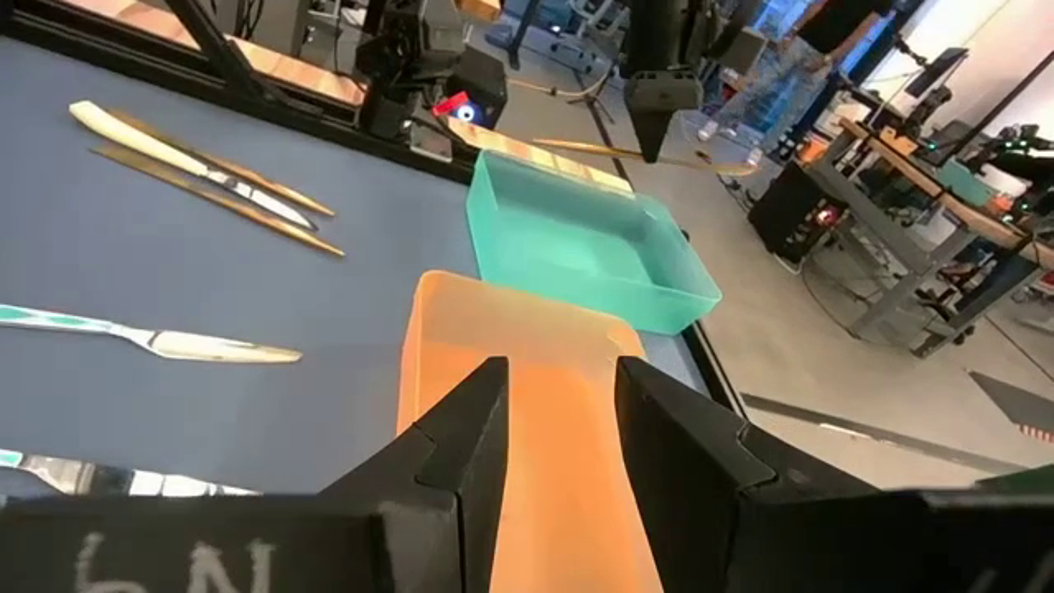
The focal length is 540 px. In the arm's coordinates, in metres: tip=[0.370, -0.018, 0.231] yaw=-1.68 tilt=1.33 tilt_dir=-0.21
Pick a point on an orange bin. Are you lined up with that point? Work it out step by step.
Orange bin: at (572, 541)
Going straight down, the gripper lands: below the picture
Gap right in the picture ≈ 0.119 m
Gap up in the picture ≈ 0.114 m
Picture right, in the arm's axes = (cos(yaw), sin(yaw)) = (cos(-1.68), sin(-1.68)) = (-0.109, -0.994)
Picture up, in the arm's axes = (-sin(yaw), cos(yaw)) = (0.994, -0.109)
Move = gap right × picture right + gap up × picture up = 0.119 × (-0.109, -0.994) + 0.114 × (0.994, -0.109) = (0.100, -0.131) m
New position = tip + move = (0.370, -0.018) + (0.100, -0.131) = (0.470, -0.149) m
Distance to move = √(0.100² + (-0.131)²) = 0.165 m
Lined up (within 0.02 m)? 0.165 ≥ 0.02, so no
